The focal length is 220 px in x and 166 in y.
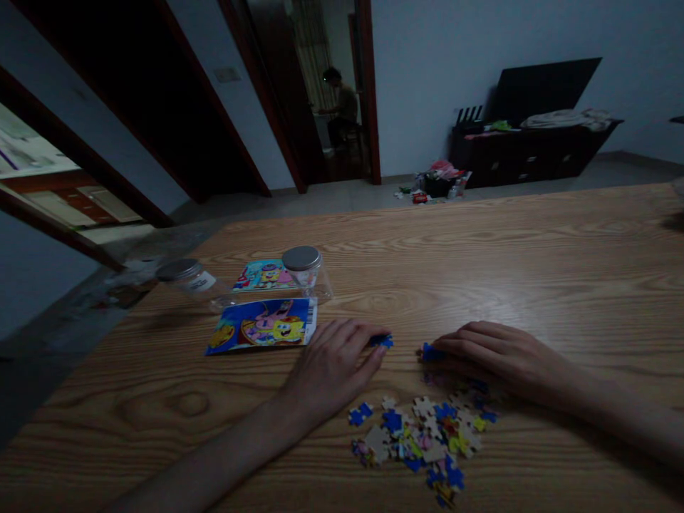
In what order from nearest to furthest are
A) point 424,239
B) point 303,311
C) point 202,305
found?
point 303,311 < point 202,305 < point 424,239

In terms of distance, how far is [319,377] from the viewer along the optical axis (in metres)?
0.241

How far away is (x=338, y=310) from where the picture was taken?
0.366 m

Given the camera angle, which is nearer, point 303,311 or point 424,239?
point 303,311

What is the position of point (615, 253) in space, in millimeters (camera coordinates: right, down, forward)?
(494, -7, 360)

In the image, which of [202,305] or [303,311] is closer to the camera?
[303,311]

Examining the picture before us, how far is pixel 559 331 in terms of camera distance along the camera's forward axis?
0.275 metres

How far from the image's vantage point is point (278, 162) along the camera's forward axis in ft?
7.245

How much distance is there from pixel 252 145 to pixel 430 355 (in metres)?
2.555

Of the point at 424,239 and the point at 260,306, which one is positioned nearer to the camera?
the point at 260,306

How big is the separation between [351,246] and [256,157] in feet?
7.287

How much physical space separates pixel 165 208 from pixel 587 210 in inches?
116.41

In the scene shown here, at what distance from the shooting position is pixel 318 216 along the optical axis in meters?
0.669

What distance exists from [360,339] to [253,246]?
0.414 m

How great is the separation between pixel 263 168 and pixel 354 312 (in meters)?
2.404

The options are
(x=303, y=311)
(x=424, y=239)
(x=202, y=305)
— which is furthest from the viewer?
(x=424, y=239)

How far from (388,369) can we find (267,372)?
157 mm

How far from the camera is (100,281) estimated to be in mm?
1877

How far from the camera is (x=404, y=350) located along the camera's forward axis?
290 mm

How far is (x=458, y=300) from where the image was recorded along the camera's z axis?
0.338 meters

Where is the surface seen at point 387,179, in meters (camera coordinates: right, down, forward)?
(0.530, -1.164, 2.498)

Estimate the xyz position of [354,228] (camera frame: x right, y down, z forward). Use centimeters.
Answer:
(3.3, -9.6, 56.1)

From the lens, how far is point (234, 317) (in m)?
0.377
